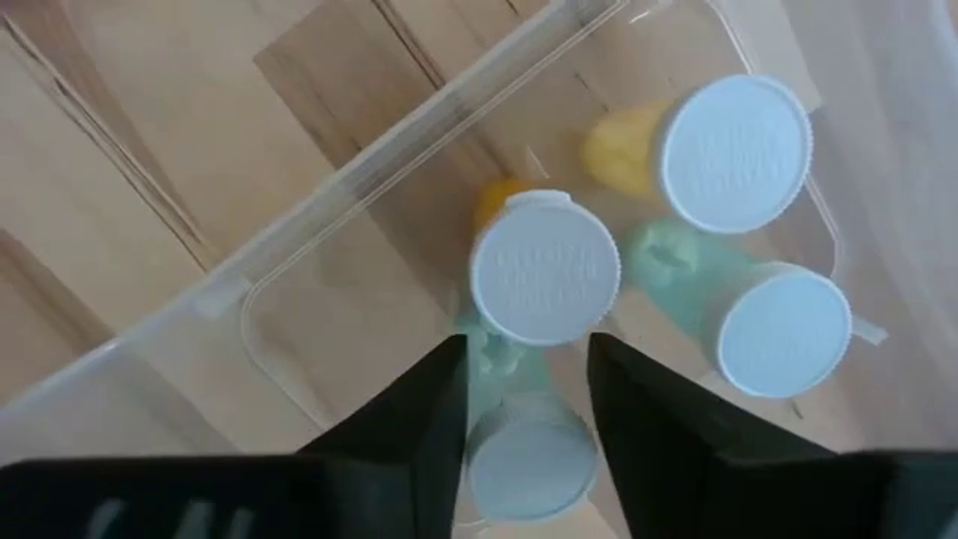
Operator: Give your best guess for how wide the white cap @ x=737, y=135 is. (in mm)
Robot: 26 mm
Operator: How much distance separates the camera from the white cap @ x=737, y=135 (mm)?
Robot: 80 mm
